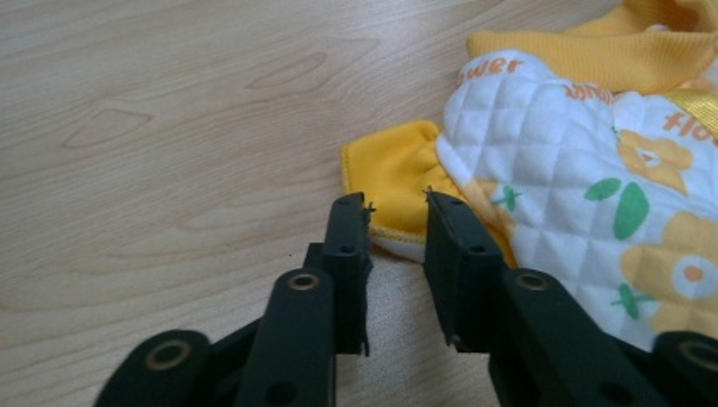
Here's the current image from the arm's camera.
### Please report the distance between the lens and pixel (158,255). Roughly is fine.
5 inches

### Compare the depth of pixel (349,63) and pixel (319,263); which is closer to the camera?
Pixel (319,263)

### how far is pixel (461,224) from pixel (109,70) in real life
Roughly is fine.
6 inches

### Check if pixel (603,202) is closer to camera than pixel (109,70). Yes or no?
Yes

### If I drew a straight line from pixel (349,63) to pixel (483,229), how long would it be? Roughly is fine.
4 inches

